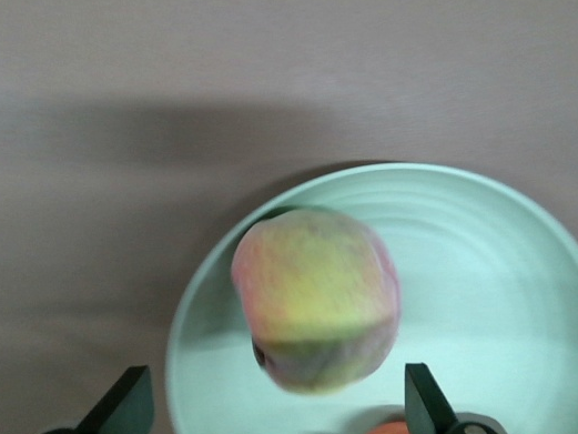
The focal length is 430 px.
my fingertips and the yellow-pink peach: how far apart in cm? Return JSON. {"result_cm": 3.5}
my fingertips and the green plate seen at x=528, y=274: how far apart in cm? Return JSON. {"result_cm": 14.7}
